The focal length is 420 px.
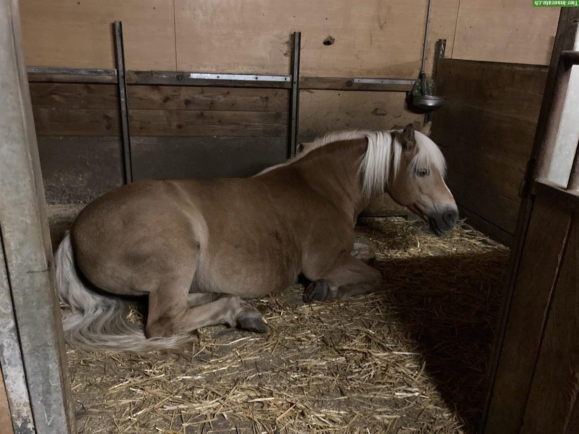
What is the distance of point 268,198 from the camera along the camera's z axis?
2904 millimetres

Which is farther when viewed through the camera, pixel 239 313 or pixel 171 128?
pixel 171 128

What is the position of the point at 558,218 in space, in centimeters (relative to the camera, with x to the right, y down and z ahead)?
(93, 0, 143)

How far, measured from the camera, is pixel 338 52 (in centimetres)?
465

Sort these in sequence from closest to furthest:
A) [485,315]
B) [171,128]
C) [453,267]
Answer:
[485,315], [453,267], [171,128]

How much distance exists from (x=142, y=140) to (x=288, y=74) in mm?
1767

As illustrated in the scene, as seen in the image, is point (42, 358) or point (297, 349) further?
point (297, 349)

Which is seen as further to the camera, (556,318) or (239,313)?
(239,313)

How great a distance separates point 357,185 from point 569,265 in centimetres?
194

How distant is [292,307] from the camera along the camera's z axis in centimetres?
291

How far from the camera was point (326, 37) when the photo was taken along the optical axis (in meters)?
4.57

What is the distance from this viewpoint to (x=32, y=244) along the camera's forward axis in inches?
53.4

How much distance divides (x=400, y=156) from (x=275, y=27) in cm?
230

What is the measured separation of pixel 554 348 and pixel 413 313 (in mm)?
1426

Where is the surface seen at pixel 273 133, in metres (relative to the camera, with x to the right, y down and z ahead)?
(-0.18, -0.96, 4.81)

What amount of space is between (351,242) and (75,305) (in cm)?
194

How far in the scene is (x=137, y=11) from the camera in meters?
4.16

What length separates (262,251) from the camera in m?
2.76

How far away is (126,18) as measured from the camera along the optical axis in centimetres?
417

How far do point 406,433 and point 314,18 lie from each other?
4071 millimetres

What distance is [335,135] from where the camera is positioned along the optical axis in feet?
11.0

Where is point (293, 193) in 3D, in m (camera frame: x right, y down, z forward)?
(0.03, -0.17, 3.01)

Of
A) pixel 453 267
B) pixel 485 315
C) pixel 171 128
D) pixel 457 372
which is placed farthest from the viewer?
pixel 171 128
